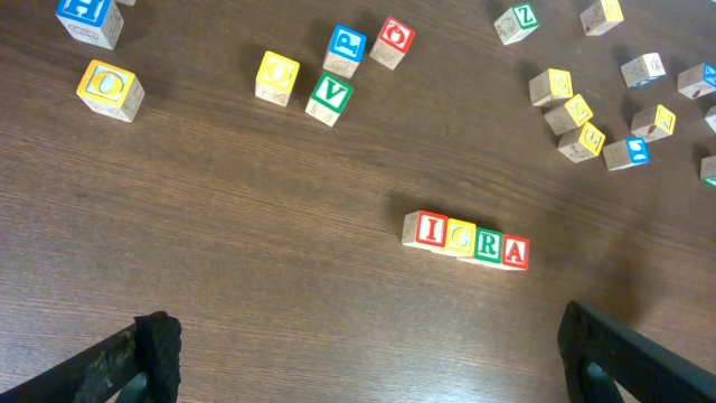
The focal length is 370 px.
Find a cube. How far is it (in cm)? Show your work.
Position in the image: (110, 91)
Opposite edges: (103, 113), (119, 69)
Span in the image = √((119 − 103)² + (113 − 69)²) = 47 px
Real span ≈ 3.6 cm
Distance from the camera = focal length × real span ÷ span in the image = 370 × 3.6 ÷ 47 = 28.3 cm
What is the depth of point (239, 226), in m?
0.306
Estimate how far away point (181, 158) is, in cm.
30.1
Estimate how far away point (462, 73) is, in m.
0.404
